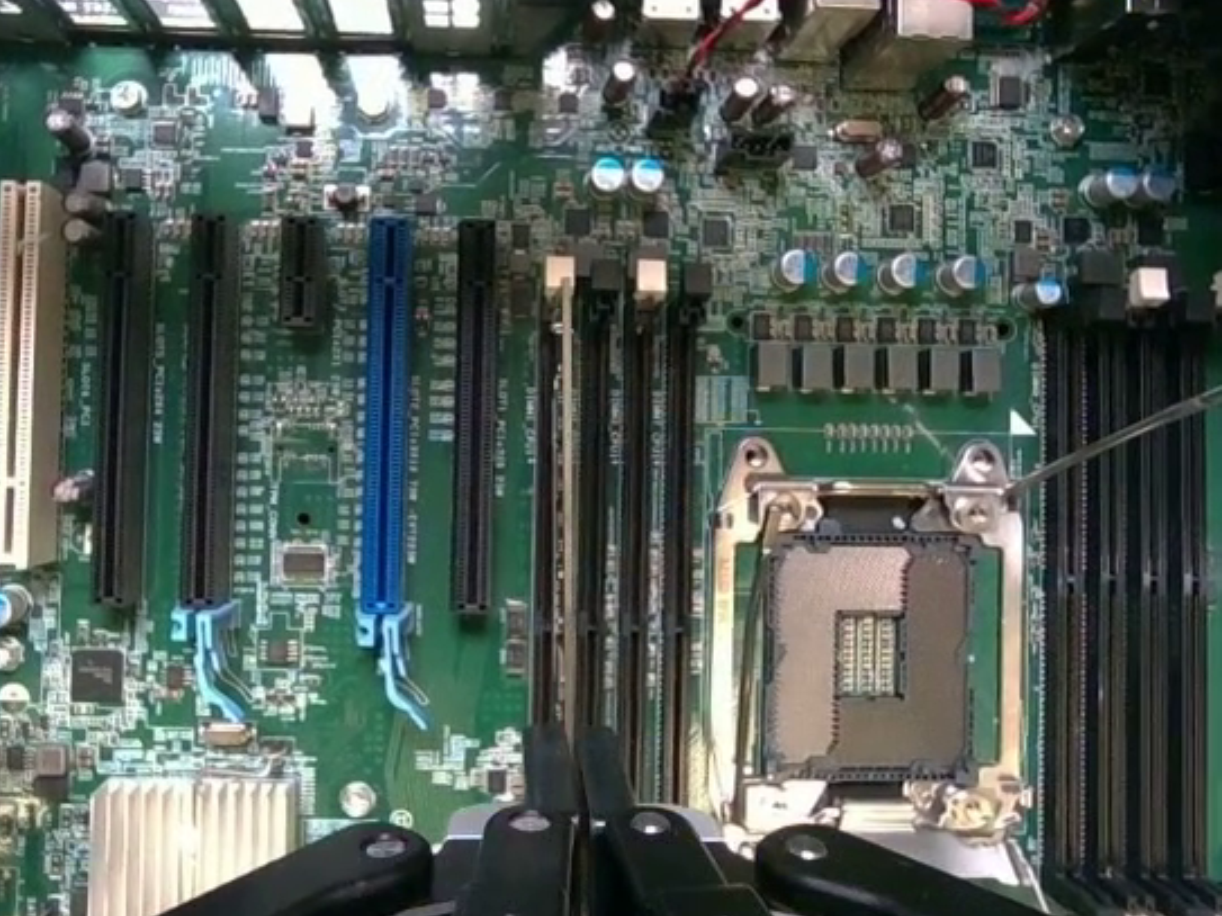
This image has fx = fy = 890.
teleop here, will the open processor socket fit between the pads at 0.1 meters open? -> Yes
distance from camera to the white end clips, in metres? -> 0.195
